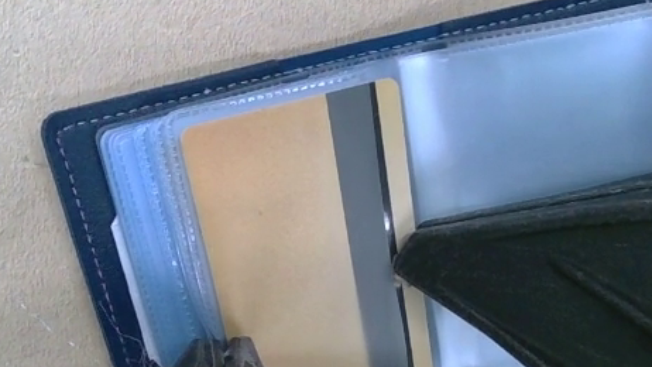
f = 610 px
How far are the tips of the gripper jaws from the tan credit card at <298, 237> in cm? Around 3.3 centimetres.
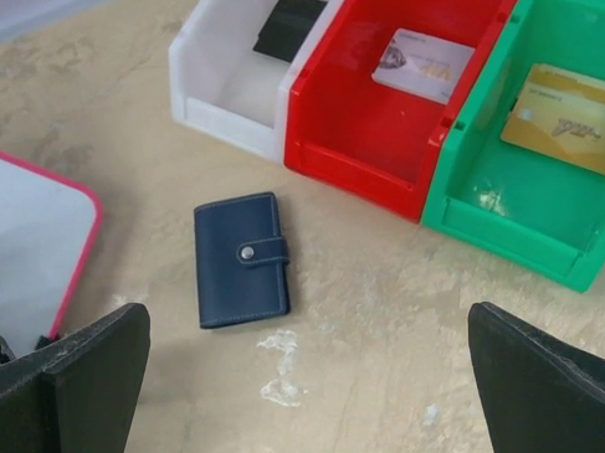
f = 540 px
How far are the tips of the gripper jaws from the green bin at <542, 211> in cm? Around 30.7 centimetres.
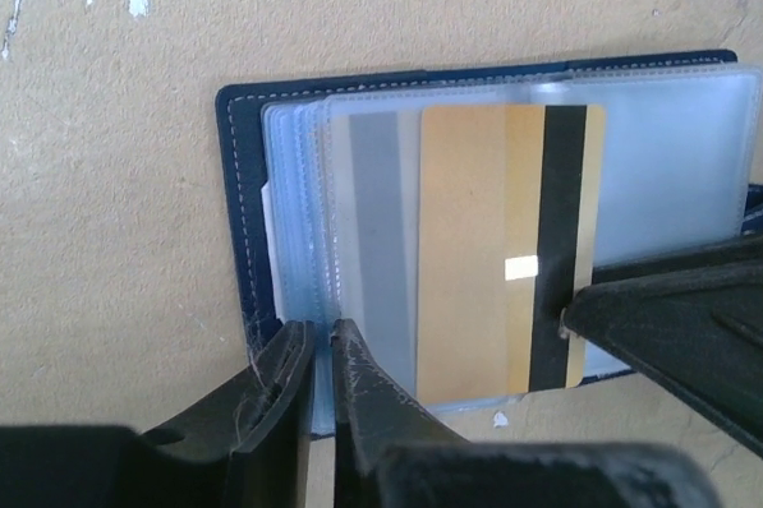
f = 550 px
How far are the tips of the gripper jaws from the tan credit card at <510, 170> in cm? Around 6.7 centimetres.
